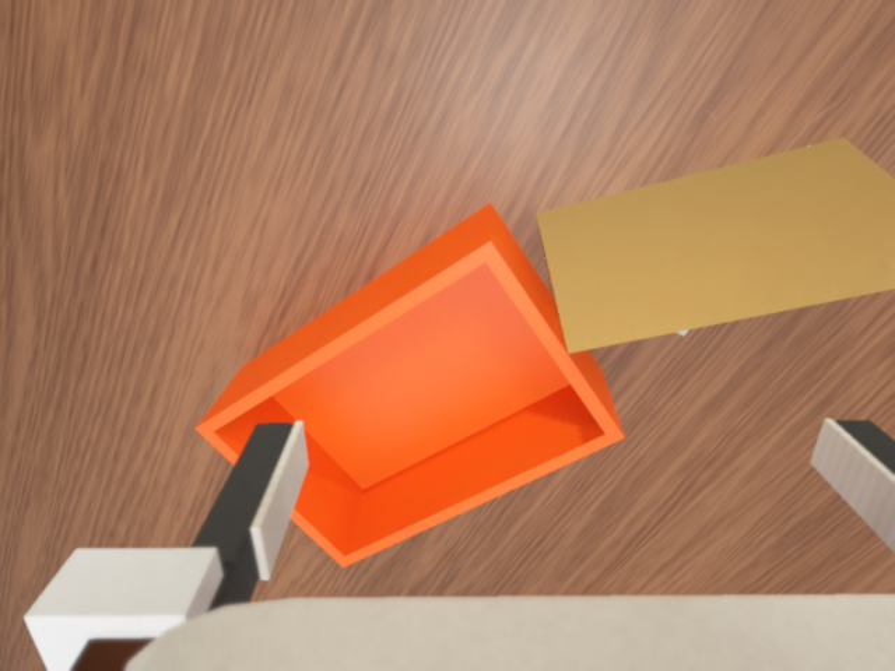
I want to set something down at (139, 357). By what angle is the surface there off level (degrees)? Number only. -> 0
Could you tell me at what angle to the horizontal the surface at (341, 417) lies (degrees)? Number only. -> 0
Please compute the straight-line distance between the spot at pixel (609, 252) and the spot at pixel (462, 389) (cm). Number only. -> 9.9
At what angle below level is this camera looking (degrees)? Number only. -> 62
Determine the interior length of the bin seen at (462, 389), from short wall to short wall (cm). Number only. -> 13.2
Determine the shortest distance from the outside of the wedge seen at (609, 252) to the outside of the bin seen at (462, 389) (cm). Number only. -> 0.6
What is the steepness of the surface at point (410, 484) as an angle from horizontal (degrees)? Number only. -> 90
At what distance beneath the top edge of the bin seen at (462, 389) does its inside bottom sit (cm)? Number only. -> 4.3
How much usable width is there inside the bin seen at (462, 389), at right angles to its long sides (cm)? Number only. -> 8.4
